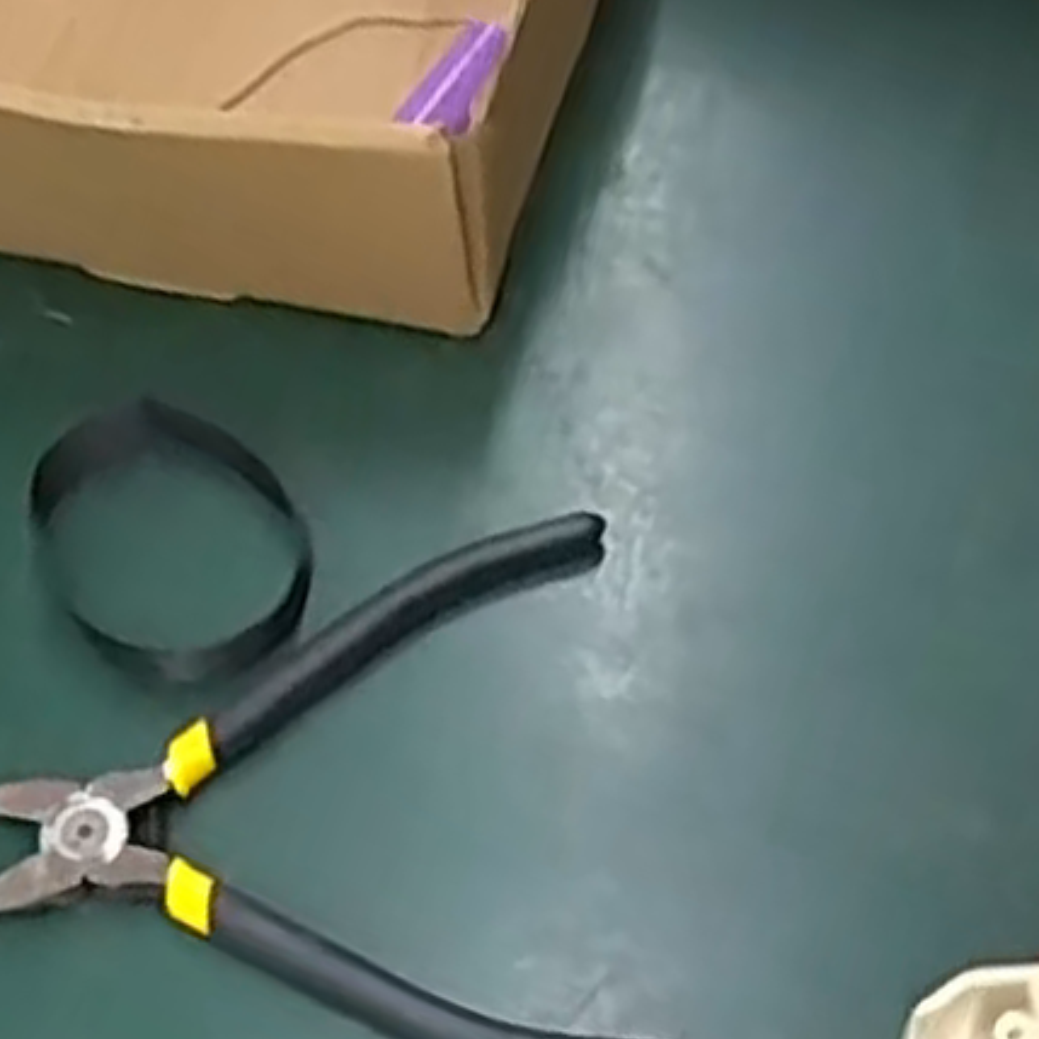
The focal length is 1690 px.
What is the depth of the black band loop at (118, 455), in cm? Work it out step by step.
Edge pixels: (170, 405), (170, 691)
Physical span ≈ 6.5 cm
Apparent span = 691 − 405 = 286 px
Distance from the camera = focal length × physical span ÷ apparent span = 1690 × 6.5 ÷ 286 = 38.4 cm
